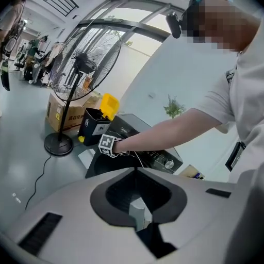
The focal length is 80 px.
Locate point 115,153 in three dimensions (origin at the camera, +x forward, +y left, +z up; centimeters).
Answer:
(38.2, 8.4, -10.5)

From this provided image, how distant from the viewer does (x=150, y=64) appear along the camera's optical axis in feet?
3.19

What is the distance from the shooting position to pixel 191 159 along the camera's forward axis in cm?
111.1

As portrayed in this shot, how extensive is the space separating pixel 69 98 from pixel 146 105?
0.97 metres

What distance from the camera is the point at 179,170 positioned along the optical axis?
1.20 meters

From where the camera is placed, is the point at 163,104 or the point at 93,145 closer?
the point at 163,104

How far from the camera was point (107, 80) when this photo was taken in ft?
4.60

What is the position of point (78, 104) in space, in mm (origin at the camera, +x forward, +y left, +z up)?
(1049, 827, 413)

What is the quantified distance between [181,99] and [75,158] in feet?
5.49

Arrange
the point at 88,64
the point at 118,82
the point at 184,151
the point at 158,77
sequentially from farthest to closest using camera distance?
the point at 118,82
the point at 184,151
the point at 158,77
the point at 88,64

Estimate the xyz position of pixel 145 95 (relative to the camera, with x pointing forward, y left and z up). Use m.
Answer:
(1.088, -0.192, 0.552)

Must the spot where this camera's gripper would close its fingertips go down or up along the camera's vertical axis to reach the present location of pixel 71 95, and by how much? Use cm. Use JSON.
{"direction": "up", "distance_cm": 40.9}

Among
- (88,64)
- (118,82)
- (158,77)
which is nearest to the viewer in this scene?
(88,64)

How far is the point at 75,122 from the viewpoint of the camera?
1158mm

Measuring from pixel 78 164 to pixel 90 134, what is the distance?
0.44 meters

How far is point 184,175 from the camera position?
1200mm

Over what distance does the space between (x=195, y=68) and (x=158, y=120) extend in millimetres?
1063

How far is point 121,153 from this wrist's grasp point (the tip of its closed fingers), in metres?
0.30

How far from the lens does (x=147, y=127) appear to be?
703 mm

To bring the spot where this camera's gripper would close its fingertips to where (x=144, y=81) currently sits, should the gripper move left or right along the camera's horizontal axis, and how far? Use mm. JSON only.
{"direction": "right", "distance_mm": 170}

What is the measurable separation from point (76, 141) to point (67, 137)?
14.3 cm

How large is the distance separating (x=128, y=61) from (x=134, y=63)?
0.13 metres

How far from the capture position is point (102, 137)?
34.7 centimetres

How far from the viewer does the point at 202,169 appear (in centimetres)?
109.5

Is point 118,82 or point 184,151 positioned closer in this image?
point 184,151

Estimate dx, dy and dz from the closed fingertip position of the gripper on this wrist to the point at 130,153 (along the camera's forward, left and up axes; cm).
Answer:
(39.8, 2.4, -9.4)

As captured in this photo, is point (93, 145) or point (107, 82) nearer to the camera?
point (93, 145)
